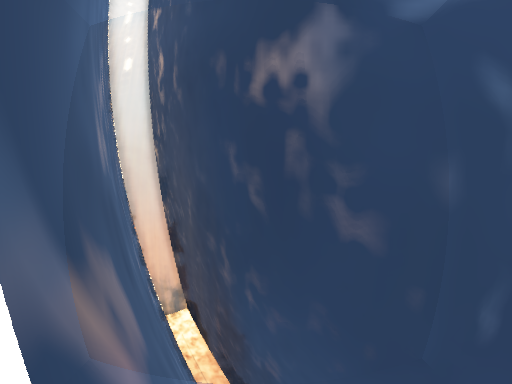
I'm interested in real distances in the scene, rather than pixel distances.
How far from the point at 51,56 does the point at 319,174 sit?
0.186 metres

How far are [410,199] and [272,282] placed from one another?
0.223 meters

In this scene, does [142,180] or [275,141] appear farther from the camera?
[142,180]

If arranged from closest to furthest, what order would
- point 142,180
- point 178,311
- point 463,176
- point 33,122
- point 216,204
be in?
point 33,122
point 463,176
point 216,204
point 142,180
point 178,311

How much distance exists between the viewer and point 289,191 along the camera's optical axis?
232mm

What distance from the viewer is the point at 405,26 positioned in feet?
0.320

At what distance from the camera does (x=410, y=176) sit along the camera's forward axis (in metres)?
0.125

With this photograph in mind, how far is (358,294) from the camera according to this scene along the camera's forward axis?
179 mm

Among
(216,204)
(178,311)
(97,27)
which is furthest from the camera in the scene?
(178,311)

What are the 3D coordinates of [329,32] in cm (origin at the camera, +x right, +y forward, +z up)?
(5.2, 14.4, 11.3)

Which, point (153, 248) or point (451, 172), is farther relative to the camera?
point (153, 248)

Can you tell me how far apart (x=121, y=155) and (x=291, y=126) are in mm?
858

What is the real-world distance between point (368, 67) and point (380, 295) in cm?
16.1

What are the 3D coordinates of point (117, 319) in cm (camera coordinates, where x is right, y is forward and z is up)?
(-3.0, 4.3, -2.8)

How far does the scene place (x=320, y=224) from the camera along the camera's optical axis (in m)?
0.204

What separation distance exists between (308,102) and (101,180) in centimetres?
15.5

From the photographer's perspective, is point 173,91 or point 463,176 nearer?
point 463,176

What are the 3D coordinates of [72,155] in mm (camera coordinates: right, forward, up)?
(-40, 42, 8)

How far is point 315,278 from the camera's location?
225 millimetres

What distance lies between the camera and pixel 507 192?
7.4 cm

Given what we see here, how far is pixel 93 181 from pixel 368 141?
15.0 centimetres

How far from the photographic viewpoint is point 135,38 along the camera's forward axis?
0.700 metres

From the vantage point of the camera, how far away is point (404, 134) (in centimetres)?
12.2
